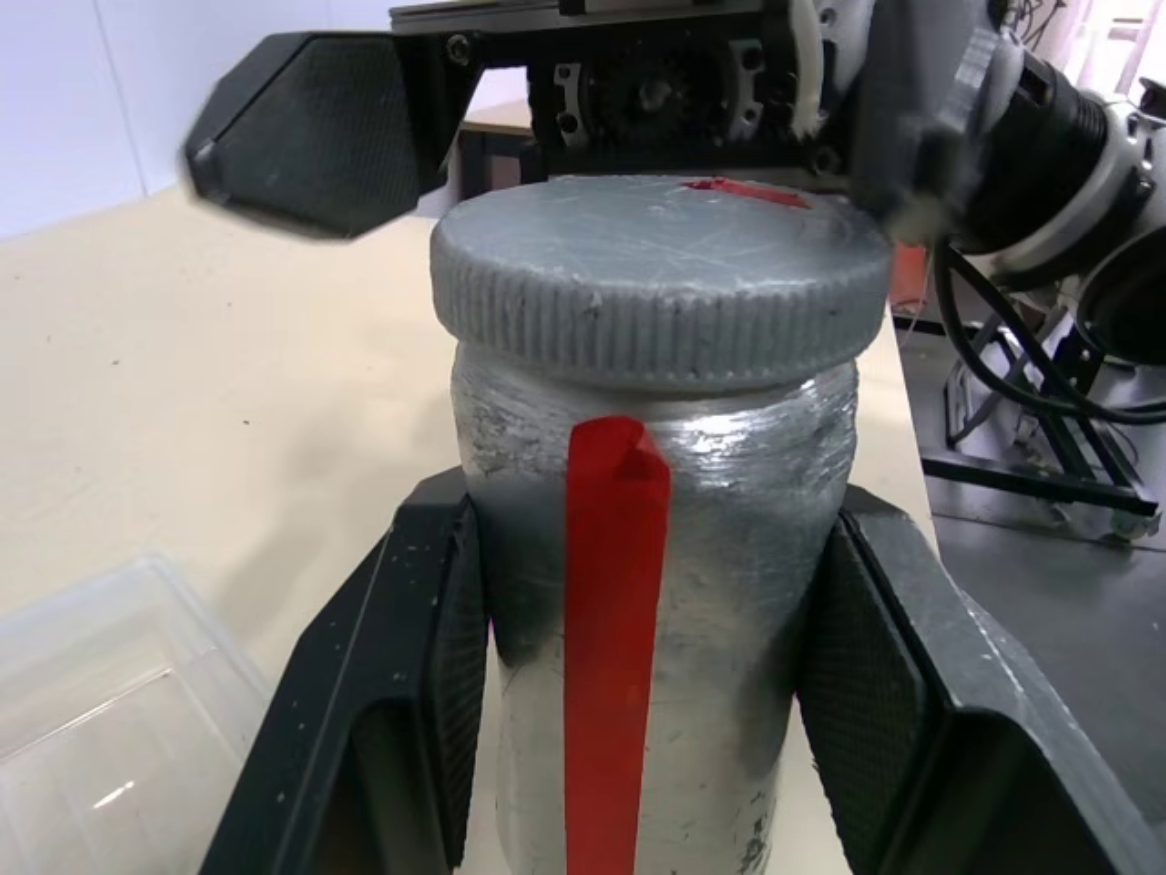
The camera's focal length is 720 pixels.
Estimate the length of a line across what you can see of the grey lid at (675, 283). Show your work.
Physical size ≈ 4.3 cm
Opposite edges: (434, 283), (888, 283)
Size in the image = 888 - 434 = 454 px
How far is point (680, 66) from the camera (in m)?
0.128
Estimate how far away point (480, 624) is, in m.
0.081
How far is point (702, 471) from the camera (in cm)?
6.5
